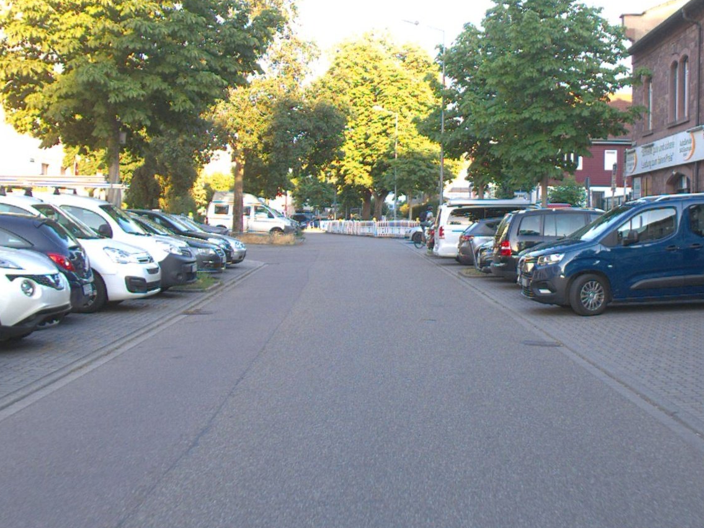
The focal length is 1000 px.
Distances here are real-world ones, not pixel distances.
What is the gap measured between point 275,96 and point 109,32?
28.6 meters

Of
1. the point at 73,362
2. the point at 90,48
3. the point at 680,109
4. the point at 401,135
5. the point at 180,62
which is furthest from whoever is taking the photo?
the point at 401,135

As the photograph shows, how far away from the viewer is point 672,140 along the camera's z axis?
33528 mm

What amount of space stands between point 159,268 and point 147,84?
188 inches

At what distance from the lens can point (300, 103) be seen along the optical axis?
4961 cm

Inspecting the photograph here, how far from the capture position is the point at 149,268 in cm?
1616

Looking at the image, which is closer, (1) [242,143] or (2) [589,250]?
(2) [589,250]

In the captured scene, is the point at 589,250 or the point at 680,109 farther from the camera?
the point at 680,109

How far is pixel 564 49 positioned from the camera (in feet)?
82.4

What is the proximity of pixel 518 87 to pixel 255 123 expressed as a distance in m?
24.9

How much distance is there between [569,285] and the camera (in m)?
15.7

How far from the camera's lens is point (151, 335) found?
46.0 ft

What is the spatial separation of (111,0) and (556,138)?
38.6ft

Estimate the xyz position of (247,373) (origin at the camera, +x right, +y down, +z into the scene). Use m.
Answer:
(-1.04, 1.04, 10.16)

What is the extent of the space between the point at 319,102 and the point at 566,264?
35.0 m

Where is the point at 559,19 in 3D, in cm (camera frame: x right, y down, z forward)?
(537, -603, 2543)

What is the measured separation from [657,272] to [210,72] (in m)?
11.0

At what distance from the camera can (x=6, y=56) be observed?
65.3ft

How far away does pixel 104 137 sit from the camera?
66.1 ft

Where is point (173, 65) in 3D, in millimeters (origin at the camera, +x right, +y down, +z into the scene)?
(-3547, -3780, 20128)

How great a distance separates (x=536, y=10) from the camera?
25846 mm

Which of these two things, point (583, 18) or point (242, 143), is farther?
point (242, 143)

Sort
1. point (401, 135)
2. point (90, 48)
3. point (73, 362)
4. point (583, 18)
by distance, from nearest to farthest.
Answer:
point (73, 362), point (90, 48), point (583, 18), point (401, 135)
